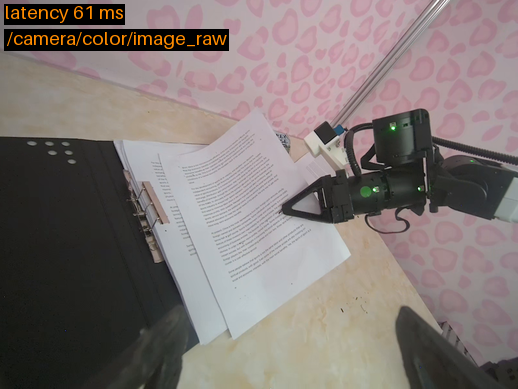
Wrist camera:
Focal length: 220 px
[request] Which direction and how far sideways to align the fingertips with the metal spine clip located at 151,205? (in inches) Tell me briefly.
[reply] About 7.2 inches to the left.
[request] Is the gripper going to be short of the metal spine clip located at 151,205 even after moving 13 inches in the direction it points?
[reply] no
